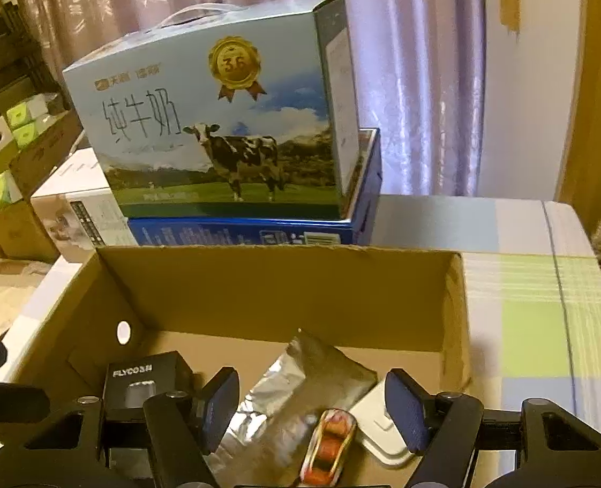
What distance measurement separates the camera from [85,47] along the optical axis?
140.4 cm

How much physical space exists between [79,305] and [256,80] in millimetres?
256

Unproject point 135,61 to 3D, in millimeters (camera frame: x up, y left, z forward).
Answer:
(170, 151, 320)

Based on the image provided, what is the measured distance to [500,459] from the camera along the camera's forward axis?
26.0cm

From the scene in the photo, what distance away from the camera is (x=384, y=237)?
49.5 centimetres

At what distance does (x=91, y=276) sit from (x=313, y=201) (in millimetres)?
226

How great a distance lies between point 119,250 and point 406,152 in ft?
4.03

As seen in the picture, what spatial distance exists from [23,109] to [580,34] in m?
1.55

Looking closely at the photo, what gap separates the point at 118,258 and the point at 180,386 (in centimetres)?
13.6

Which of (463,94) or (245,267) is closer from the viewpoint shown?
(245,267)

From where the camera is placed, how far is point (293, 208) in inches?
15.38

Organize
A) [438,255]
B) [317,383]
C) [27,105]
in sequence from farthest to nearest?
[27,105] → [317,383] → [438,255]

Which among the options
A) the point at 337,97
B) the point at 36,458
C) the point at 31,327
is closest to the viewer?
the point at 36,458

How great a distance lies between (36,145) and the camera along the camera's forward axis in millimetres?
1020

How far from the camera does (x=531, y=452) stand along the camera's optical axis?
0.195 feet

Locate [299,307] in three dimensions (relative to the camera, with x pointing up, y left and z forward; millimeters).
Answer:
(-56, 1, 351)

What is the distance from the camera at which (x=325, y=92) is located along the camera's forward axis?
11.95 inches

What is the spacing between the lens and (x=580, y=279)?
15.17 inches

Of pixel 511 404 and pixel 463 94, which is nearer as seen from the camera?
pixel 511 404

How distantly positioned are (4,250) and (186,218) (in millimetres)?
1171

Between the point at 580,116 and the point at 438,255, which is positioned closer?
the point at 438,255

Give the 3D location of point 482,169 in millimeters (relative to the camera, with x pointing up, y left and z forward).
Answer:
(259, -603, 1227)

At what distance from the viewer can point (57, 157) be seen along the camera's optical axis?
110.3 centimetres
